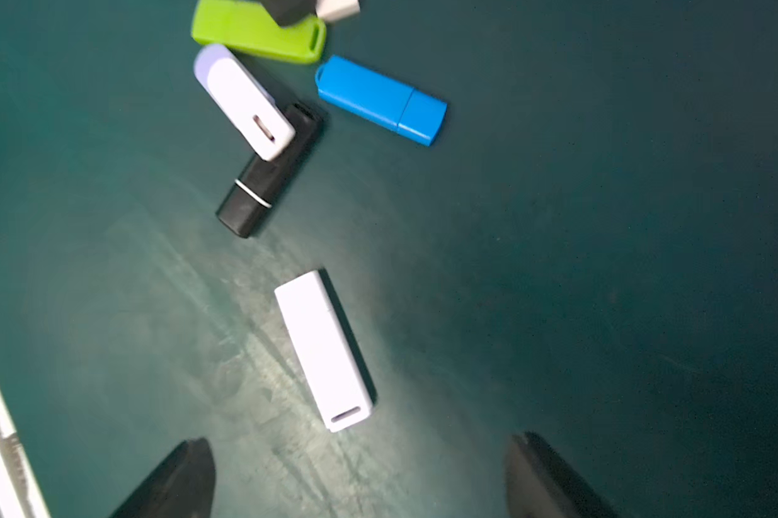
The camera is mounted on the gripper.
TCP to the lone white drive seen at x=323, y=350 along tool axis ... 7 cm
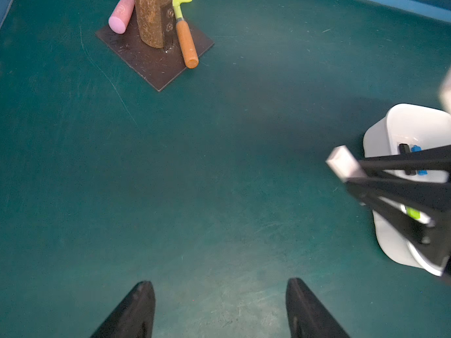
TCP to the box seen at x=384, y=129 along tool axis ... 26 cm
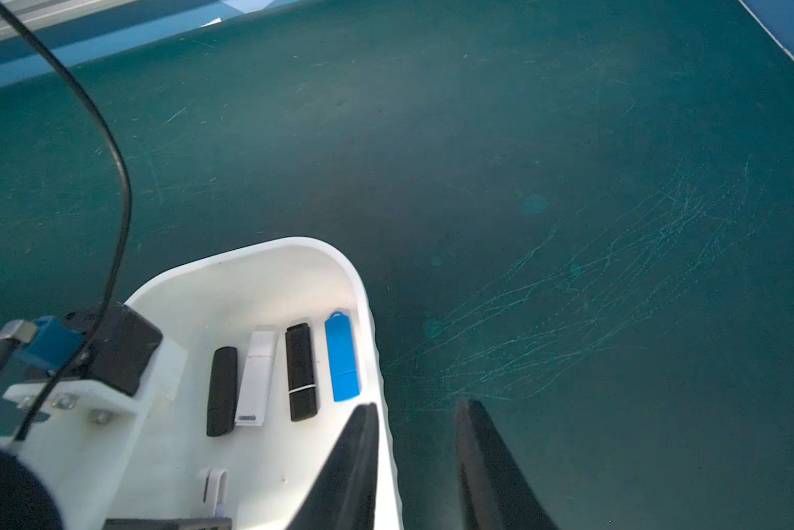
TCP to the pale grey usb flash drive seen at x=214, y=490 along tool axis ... 7 cm
